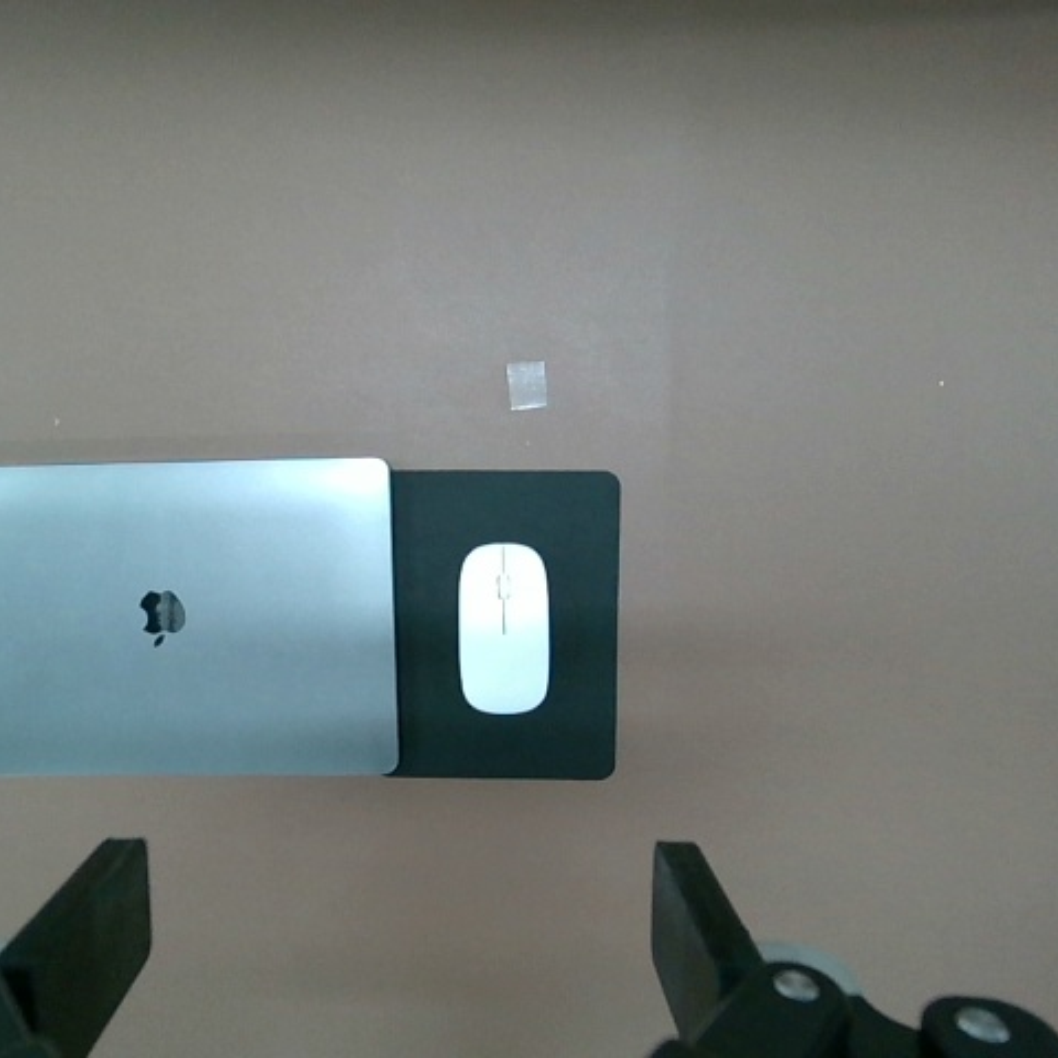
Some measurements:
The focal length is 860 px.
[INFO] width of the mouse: 2.3 inches
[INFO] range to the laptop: 22.1 inches
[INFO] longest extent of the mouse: 4.5 inches
